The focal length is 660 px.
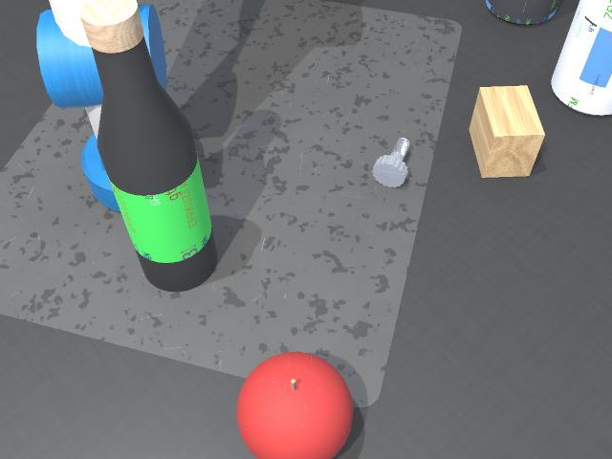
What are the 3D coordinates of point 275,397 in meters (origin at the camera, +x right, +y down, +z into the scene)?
(-0.018, 0.098, 0.387)

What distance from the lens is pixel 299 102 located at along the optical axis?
0.64 metres

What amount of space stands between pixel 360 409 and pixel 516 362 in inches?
4.64

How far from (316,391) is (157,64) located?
257 mm

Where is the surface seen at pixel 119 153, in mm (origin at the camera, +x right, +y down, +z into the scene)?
(-112, -46, 395)

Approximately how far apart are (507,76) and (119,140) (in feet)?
1.39

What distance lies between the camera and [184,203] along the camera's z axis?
0.44m

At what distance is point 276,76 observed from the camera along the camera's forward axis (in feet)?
2.17

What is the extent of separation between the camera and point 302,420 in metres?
0.38

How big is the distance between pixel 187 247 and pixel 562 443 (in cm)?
28.7

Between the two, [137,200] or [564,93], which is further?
[564,93]

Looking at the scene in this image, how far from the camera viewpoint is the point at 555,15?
0.72m

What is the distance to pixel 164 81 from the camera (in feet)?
1.65

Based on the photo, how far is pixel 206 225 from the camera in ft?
1.57

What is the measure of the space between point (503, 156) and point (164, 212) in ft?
0.95

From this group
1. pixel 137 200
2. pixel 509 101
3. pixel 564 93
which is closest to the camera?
pixel 137 200

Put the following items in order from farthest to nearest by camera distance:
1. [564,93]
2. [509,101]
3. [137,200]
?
[564,93]
[509,101]
[137,200]

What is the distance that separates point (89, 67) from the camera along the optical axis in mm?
449

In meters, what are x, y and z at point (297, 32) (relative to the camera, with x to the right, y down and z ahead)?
(-0.009, -0.211, 0.706)

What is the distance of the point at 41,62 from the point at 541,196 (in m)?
0.41

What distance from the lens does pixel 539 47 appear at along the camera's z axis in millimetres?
686
